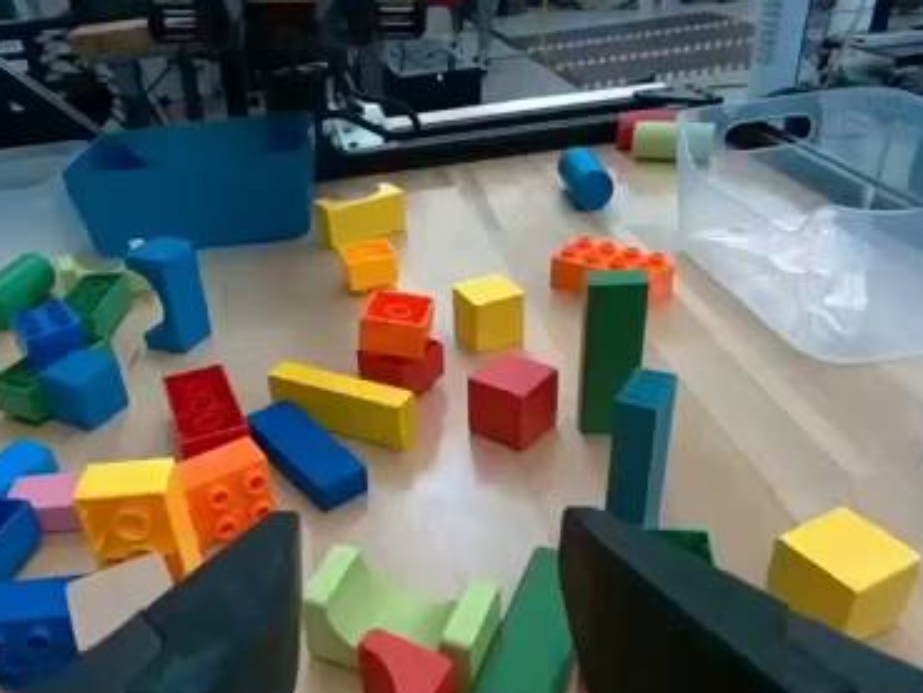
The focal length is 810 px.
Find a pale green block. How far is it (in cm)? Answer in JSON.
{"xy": [479, 611], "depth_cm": 25.6}
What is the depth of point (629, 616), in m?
0.08
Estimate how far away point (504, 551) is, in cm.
31.7
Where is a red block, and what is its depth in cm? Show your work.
Location: (511, 384)
Edge pixels: (512, 356), (512, 446)
Size in the image = 446 - 356 = 90 px
Real size: about 4.2 cm
Distance = focal length * real size / size in the image = 810 * 4.2 / 90 = 37.8 cm
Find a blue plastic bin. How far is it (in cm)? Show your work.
Location: (206, 183)
Edge pixels: (72, 200), (311, 173)
Size in the image = sqrt((311 - 72)^2 + (200 - 173)^2) = 241 px
Real size: about 18.3 cm
Distance = focal length * real size / size in the image = 810 * 18.3 / 241 = 61.5 cm
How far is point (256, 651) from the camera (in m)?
0.08
